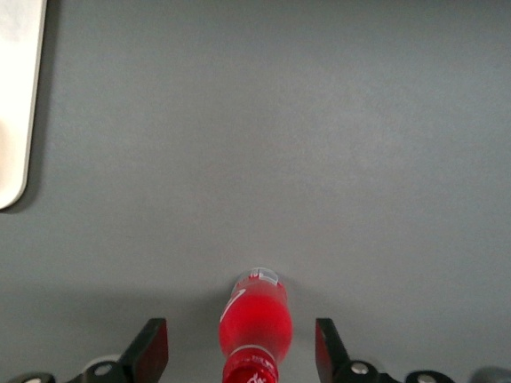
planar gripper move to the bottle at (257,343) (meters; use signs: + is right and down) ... [0.009, 0.023]
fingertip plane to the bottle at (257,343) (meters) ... 0.031
